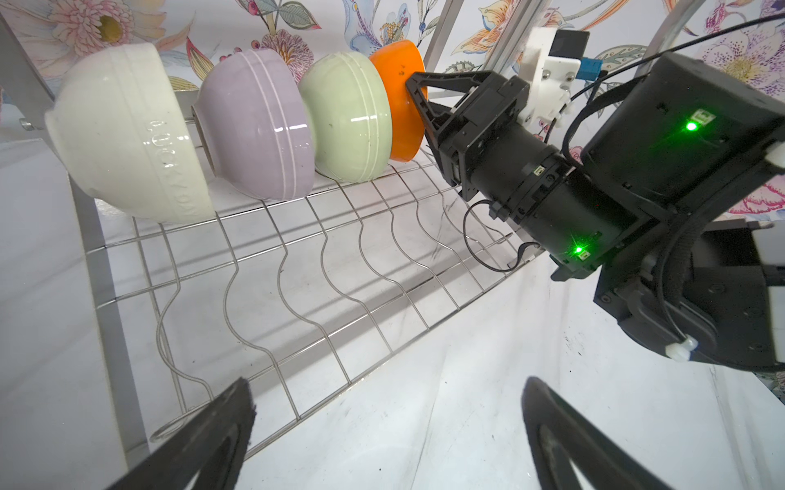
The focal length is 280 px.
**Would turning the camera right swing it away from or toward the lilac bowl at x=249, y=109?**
away from

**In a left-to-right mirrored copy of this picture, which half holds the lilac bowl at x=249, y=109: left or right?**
right

